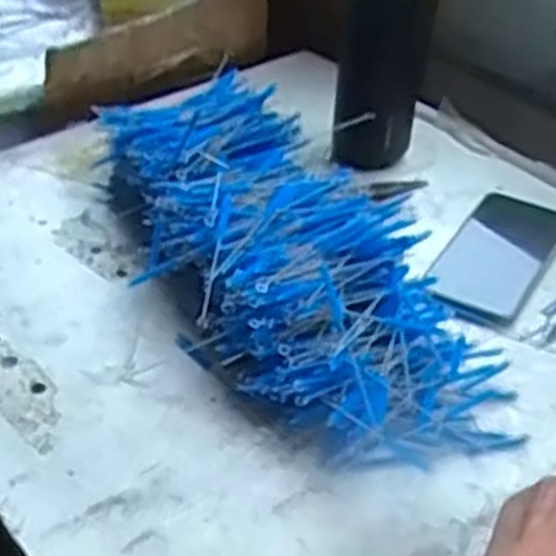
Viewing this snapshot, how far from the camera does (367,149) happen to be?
0.887 metres

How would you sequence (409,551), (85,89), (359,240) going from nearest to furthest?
(409,551) → (359,240) → (85,89)

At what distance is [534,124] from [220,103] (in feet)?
1.383

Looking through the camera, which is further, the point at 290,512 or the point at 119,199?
the point at 119,199

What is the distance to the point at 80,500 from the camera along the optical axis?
576mm

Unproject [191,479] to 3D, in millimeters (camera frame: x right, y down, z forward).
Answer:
(-57, 132, 597)

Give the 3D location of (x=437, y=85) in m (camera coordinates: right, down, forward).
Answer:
(0.186, -0.225, 1.143)

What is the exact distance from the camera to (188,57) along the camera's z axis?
107.5 cm

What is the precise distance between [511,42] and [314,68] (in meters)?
0.228

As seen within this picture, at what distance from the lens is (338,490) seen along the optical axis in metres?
0.596

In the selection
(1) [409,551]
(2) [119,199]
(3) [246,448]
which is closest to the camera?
(1) [409,551]

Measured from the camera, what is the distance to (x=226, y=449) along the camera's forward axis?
62.0 centimetres

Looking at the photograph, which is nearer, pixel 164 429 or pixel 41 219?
pixel 164 429

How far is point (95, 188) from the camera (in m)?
0.896

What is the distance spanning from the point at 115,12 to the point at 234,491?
0.709m

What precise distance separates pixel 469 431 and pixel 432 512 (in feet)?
0.239

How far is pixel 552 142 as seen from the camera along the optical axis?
3.579 feet

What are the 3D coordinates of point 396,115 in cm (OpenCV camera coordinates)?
(10.9, -15.0, 89.5)

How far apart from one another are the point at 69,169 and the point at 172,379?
0.343m

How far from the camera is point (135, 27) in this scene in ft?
3.315

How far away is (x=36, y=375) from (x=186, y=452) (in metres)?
0.138

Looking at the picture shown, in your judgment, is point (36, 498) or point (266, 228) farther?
point (266, 228)

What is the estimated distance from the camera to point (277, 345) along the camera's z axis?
639mm
